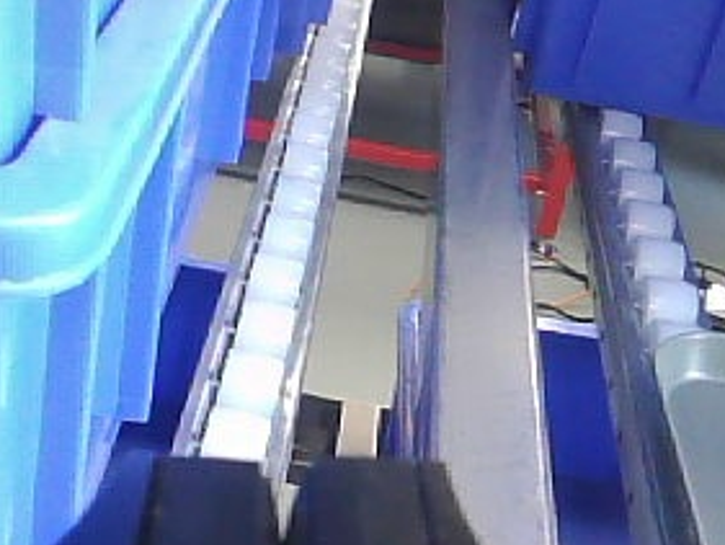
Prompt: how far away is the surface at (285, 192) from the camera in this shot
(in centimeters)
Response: Estimated at 62.0 centimeters.

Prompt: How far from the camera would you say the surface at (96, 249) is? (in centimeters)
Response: Roughly 24.0 centimeters from the viewpoint.

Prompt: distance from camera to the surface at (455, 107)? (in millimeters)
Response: 689 millimeters.

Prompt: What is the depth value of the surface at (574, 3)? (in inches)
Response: Its depth is about 27.5 inches.

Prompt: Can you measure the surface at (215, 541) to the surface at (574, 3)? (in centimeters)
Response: Looks like 63.4 centimeters.

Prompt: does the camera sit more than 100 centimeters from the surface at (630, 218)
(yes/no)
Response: no

